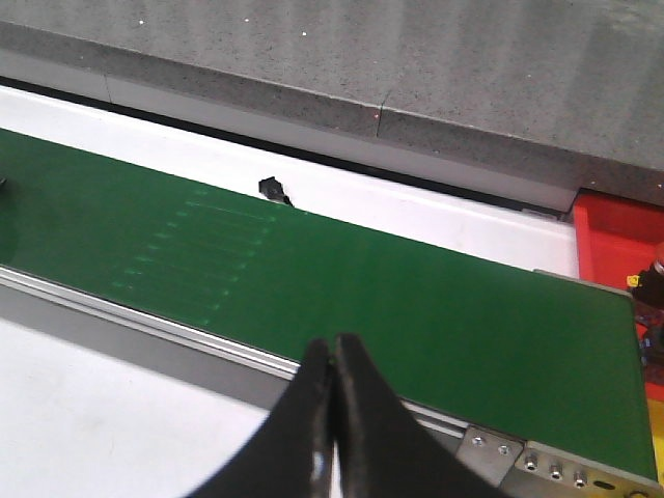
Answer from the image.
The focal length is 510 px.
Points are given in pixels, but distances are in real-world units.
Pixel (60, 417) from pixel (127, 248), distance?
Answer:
5.0 inches
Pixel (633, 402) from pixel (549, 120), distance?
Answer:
12.8 inches
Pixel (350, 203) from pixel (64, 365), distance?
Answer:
12.6 inches
